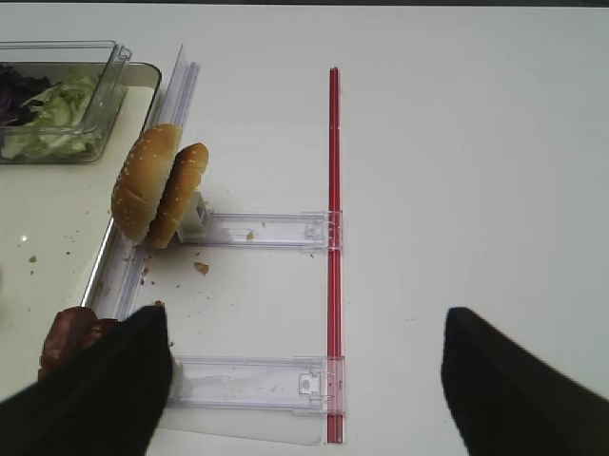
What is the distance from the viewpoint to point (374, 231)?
0.407 m

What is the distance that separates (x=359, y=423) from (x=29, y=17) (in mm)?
632

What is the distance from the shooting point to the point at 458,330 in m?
0.107

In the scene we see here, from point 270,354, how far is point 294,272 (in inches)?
2.80

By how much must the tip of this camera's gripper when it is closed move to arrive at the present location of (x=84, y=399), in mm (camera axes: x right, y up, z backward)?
(-37, 2, 42)

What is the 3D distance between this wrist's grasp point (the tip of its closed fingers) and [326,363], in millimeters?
232

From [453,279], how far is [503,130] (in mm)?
191

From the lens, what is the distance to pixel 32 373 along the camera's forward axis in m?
0.334

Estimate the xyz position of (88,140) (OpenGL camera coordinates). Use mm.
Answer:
(-205, 69, -438)

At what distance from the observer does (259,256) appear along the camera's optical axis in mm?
393

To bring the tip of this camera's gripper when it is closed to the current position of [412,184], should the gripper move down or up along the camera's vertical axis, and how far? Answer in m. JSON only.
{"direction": "up", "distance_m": 0.060}

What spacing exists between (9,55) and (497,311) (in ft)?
1.779

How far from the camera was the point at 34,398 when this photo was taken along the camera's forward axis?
0.076 metres

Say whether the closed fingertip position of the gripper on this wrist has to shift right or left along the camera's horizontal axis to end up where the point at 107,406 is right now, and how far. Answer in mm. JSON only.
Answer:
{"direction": "left", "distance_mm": 37}

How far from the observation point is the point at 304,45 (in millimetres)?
571

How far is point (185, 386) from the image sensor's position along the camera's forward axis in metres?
0.329

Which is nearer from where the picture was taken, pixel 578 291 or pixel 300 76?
pixel 578 291

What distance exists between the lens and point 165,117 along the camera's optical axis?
1.613 ft

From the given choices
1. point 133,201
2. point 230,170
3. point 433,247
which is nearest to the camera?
point 133,201

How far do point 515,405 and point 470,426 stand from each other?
23 mm

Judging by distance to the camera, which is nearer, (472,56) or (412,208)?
(412,208)

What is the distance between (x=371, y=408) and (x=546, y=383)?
0.858ft

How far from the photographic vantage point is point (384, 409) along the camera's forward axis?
1.050 feet

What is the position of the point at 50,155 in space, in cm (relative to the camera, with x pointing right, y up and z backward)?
(-24.4, 5.5, -44.6)

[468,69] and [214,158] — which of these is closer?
[214,158]

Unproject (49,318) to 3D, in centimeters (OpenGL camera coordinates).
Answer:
(-19.7, -8.1, -35.8)

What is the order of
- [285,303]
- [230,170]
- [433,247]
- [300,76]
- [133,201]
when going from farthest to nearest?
[300,76] → [230,170] → [433,247] → [285,303] → [133,201]
